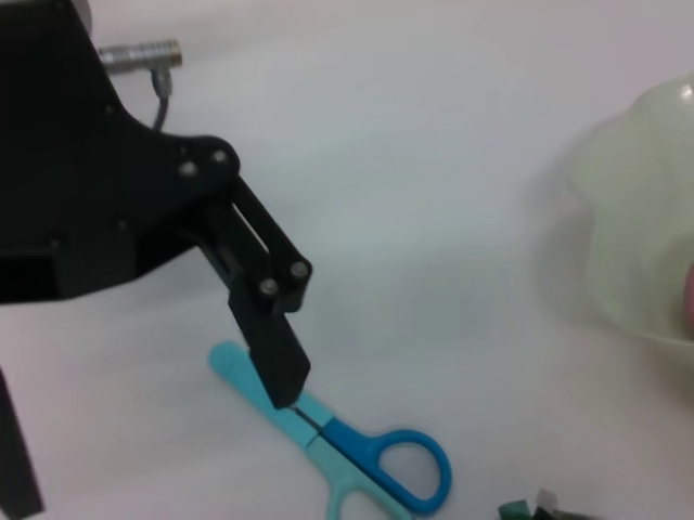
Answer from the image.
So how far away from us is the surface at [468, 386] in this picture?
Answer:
Roughly 28 centimetres.
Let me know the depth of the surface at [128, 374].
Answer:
It's 30 centimetres away.
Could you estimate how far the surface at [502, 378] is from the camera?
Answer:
Its depth is about 28 centimetres.
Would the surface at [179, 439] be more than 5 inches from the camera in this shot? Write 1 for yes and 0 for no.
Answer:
1
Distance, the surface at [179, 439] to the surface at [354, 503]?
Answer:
Best guess: 8 centimetres.
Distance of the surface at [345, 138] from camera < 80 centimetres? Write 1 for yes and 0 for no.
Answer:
1
